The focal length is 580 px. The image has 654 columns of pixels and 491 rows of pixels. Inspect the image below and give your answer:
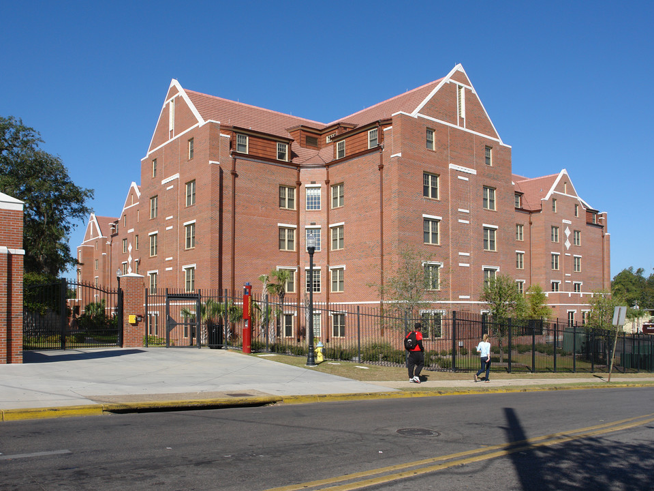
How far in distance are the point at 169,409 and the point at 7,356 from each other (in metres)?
7.47

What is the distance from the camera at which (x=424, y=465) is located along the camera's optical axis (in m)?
7.40

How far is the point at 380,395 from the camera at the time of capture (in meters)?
15.8

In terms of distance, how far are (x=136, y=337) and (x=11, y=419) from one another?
15.1 meters

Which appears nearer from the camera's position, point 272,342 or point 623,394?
point 623,394

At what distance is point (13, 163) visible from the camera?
41785mm

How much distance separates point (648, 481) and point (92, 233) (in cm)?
7861

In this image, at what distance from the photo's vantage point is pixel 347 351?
29354 mm

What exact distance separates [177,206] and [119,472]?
36.9 meters

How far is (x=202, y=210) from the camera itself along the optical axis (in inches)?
1524

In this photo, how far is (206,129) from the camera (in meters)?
38.8

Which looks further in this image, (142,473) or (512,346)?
(512,346)

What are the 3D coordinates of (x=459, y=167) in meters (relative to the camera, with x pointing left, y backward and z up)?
(-9.53, -42.13, 5.62)

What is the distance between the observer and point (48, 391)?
12433 mm

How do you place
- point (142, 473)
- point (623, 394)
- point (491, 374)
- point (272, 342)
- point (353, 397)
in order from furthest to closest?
point (272, 342) > point (491, 374) > point (623, 394) > point (353, 397) > point (142, 473)

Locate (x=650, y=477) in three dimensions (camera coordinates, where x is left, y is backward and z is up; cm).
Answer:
(-401, -731, -287)

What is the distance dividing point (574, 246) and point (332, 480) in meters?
57.4

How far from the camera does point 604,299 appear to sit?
152 feet

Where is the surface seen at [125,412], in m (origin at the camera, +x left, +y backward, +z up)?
(3.93, -11.26, -3.24)

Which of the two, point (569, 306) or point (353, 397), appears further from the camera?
point (569, 306)

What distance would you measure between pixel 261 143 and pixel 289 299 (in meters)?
11.2

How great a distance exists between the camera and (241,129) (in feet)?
132

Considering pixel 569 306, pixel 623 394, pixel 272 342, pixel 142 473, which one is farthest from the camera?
pixel 569 306
